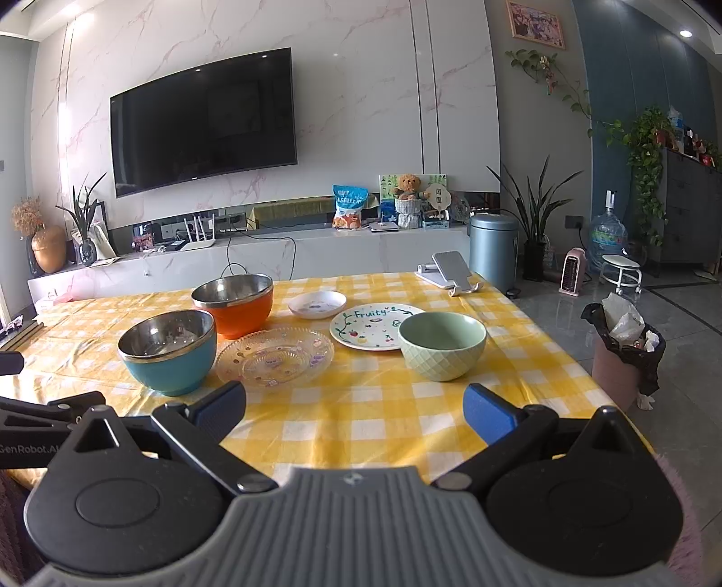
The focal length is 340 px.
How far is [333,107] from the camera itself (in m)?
1.653

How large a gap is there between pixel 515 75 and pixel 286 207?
1666mm

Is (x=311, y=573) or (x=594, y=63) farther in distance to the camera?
(x=594, y=63)

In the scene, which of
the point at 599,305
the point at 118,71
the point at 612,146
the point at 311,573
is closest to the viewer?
the point at 311,573

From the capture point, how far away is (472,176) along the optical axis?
182.0 cm

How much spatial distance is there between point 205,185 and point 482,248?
1.580m

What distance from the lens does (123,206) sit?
5.849 ft

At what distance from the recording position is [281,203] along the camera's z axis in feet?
6.137

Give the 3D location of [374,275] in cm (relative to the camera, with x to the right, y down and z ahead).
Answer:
(4.0, -6.1, 71.5)

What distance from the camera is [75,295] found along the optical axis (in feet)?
5.605

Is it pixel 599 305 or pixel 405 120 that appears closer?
pixel 599 305

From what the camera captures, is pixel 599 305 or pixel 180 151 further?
pixel 180 151

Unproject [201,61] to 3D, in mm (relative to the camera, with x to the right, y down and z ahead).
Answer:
(-924, -1451, 1480)

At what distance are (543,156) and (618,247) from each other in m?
0.768

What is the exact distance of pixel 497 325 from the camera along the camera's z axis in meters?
0.468

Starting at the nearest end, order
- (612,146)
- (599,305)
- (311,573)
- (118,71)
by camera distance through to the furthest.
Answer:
(311,573), (599,305), (118,71), (612,146)

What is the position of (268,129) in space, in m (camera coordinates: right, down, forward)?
(-0.467, -0.935, 1.604)

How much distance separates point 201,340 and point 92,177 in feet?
7.589

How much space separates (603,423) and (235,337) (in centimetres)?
46.9

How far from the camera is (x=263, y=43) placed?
1468 mm

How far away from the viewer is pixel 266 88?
4.950ft

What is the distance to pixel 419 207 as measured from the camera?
1.763m

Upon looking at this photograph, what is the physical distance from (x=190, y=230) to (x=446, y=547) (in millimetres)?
2129
